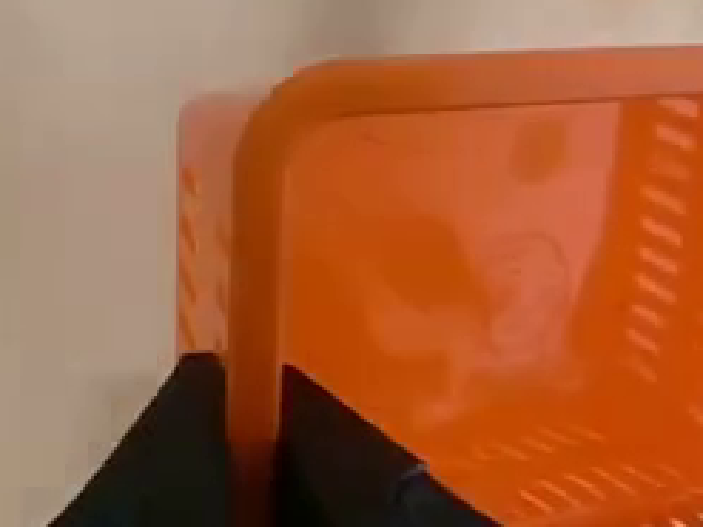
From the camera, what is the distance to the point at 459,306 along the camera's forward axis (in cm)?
19.9

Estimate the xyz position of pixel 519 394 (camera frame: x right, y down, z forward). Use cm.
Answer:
(3.4, 2.8, 20.9)

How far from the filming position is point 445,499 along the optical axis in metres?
0.075

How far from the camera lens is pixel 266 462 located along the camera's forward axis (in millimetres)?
85

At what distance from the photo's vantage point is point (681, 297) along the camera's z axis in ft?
0.693

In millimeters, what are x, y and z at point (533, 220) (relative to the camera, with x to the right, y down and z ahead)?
(36, -9, 203)

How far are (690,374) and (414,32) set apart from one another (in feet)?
0.431

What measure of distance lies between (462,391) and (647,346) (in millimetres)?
41

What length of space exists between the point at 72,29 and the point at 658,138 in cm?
14.6

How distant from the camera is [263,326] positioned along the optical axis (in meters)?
0.083

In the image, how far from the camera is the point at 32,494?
25.5 cm

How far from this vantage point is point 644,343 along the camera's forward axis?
0.213m

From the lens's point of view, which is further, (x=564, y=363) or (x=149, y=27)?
(x=149, y=27)

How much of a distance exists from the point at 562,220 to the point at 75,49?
132 millimetres

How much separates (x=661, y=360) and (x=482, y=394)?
0.127ft

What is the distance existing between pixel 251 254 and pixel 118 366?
0.632 feet

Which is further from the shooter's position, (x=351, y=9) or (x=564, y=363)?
(x=351, y=9)

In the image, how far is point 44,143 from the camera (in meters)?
0.242

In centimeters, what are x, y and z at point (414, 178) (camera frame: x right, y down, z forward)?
(1.1, -1.7, 18.9)

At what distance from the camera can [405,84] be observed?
0.263 feet
